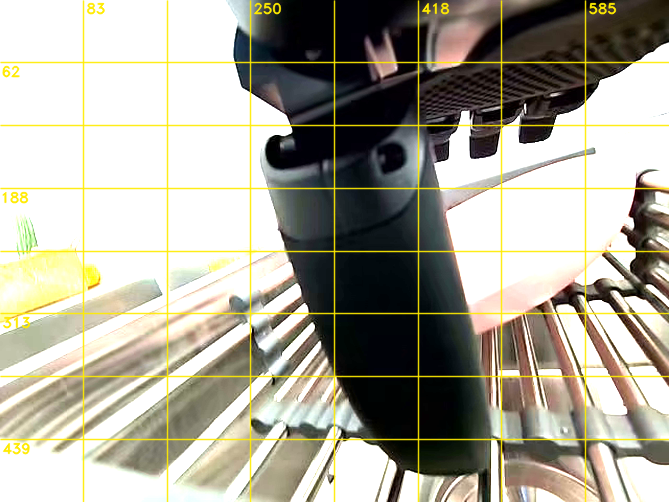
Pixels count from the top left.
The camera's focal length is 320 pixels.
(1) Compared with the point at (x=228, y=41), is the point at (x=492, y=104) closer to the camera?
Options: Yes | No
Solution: Yes
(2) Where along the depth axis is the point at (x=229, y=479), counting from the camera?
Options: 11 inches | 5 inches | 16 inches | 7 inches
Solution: 5 inches
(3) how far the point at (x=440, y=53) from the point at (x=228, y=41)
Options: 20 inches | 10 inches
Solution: 20 inches
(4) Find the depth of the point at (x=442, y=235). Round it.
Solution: 2 inches.
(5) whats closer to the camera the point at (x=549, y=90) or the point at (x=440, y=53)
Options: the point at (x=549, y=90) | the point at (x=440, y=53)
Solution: the point at (x=440, y=53)
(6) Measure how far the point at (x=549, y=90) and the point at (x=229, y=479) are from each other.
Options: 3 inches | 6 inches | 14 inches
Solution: 6 inches
